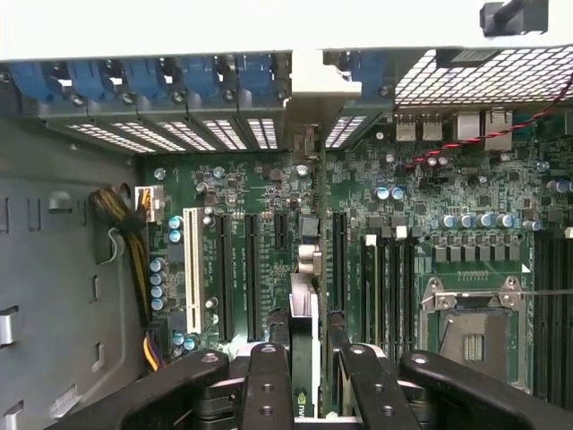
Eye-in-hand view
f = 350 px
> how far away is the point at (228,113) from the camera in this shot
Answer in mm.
143 mm.
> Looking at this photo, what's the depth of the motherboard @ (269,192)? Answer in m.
0.248 m.
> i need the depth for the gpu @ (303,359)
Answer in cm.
12.9 cm.
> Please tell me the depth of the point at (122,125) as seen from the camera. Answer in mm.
160 mm.
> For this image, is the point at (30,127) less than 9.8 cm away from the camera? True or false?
False.
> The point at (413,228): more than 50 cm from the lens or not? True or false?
False.
